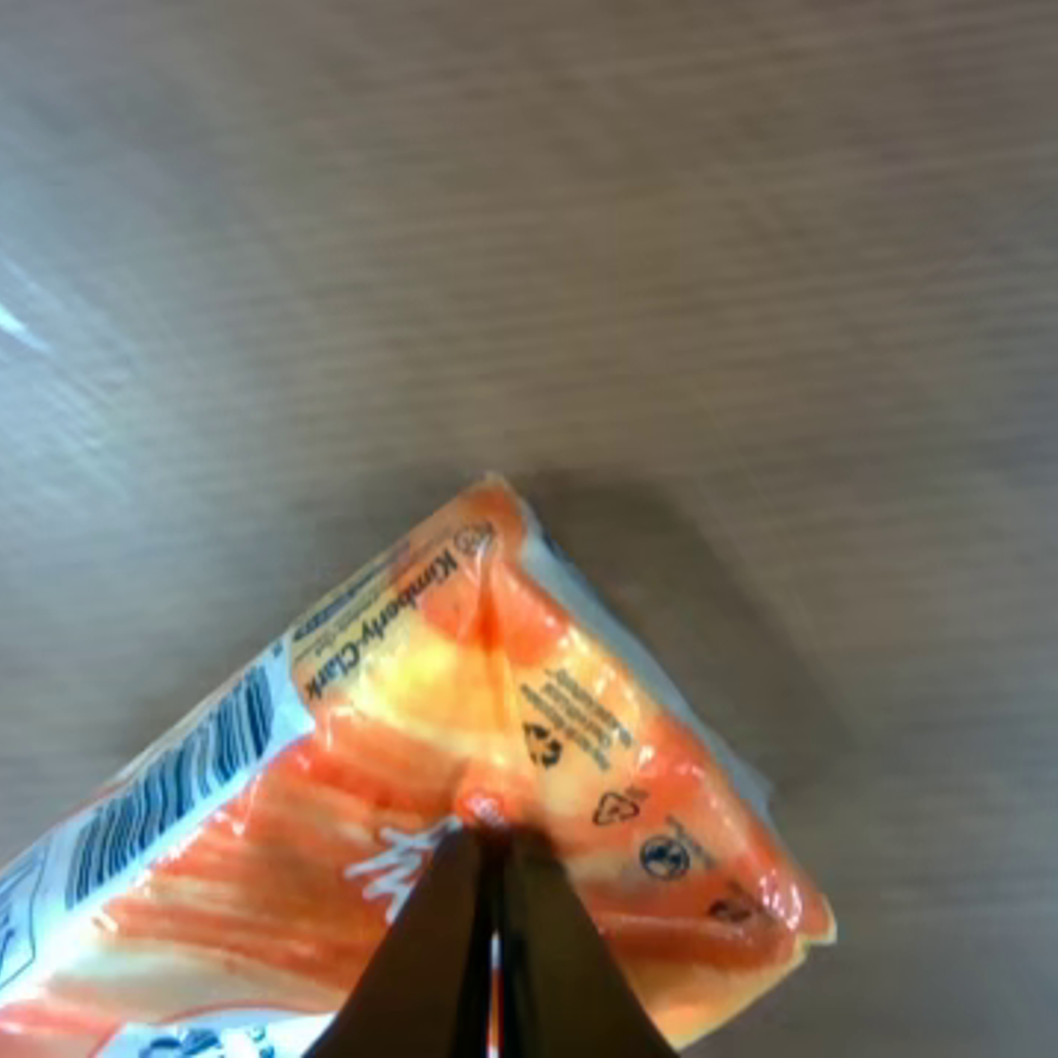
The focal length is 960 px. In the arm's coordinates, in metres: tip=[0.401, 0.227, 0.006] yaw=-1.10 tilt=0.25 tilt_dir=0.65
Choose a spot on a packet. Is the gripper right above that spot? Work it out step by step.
Packet: pixel (455, 702)
Spot straight below the gripper: (501, 793)
Offset right in the picture ≈ -0.003 m
Offset up in the picture ≈ 0.021 m
Picture right, in the arm's axes = (cos(yaw), sin(yaw)) = (cos(-1.10), sin(-1.10)) = (0.454, -0.891)
Picture up, in the arm's axes = (-sin(yaw), cos(yaw)) = (0.891, 0.454)
Move = offset right · picture right + offset up · picture up = -0.003 · (0.454, -0.891) + 0.021 · (0.891, 0.454) = (0.017, 0.012) m
Target = tip + move = (0.401, 0.227) + (0.017, 0.012) = (0.418, 0.239) m
Length of the move = √(0.017² + 0.012²) = 0.021 m
Lined up (within 0.02 m)? 0.021 ≥ 0.02, so no
